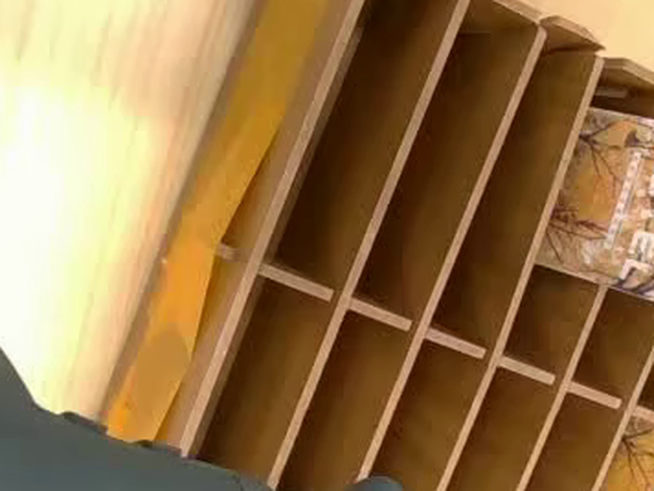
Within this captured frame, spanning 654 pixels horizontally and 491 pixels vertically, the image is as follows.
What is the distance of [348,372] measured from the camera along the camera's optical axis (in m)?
0.253

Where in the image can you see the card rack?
(250, 157)

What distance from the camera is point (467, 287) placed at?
0.252m

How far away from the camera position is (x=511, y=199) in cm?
24.5

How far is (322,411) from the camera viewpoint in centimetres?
25.9

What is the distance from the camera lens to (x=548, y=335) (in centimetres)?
24.9

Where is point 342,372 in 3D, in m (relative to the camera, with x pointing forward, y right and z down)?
(0.255, 0.006, 0.041)

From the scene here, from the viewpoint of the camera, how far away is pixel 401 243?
24.8 cm

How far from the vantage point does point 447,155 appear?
0.794 ft

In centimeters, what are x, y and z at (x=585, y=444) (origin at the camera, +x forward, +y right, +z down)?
(25.1, 8.6, 6.6)

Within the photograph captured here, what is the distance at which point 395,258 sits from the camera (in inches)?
9.80
